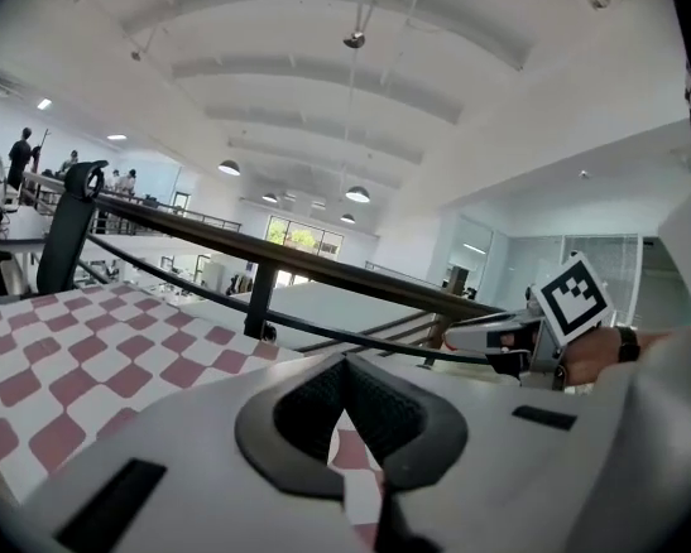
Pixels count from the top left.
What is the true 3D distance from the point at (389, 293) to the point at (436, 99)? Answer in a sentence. The point at (389, 293) and the point at (436, 99) are 11.1 feet apart.
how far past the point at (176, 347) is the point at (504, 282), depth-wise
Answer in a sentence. The front-to-back separation from the point at (176, 347) back to the point at (504, 282) is 9.3 feet.
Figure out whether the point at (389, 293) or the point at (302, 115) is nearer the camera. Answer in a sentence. Of the point at (302, 115) and the point at (389, 293), the lower depth value goes to the point at (389, 293).
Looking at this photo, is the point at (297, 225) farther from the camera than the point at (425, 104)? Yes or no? yes
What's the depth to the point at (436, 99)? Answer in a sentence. Seen from the camera, the point at (436, 99) lies at a depth of 6.8 feet.
